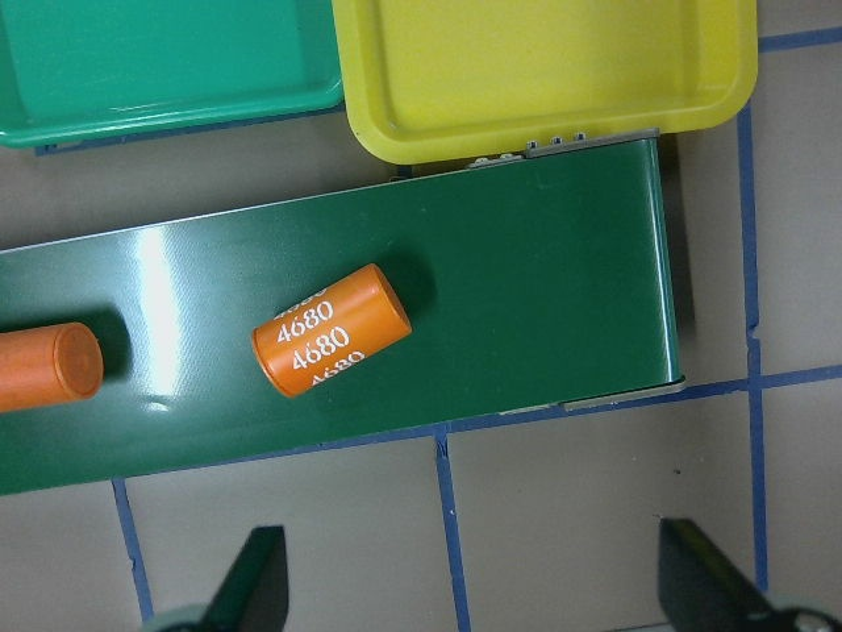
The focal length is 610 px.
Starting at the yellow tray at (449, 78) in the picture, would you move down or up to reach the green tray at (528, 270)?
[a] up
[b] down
[b] down

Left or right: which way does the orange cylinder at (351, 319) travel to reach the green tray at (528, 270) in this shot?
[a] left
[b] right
[b] right

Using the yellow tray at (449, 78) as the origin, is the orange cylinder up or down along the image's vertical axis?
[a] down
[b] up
[a] down

